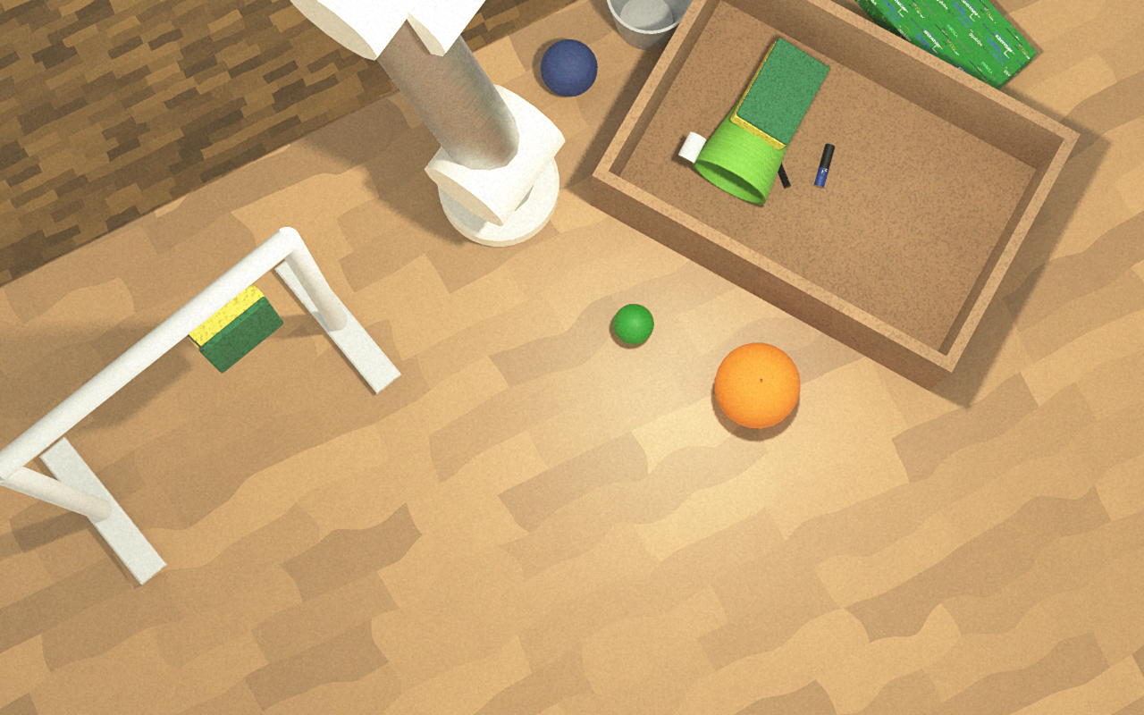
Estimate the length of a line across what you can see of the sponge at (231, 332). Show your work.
True size ≈ 7.2 cm
Opposite edges: (203, 355), (269, 302)
Size in pixels = √((269 - 203)² + (355 - 302)²) = 85 px
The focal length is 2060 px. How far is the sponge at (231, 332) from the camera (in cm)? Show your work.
Depth = focal length · true size / size in pixels = 2060 · 7.2 / 85 = 174.5 cm
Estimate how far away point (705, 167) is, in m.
2.029
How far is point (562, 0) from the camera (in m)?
3.057
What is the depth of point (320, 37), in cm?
304.7
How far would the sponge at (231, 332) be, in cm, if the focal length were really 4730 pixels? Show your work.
Depth = focal length · true size / size in pixels = 4730 · 7.2 / 85 = 400.7 cm
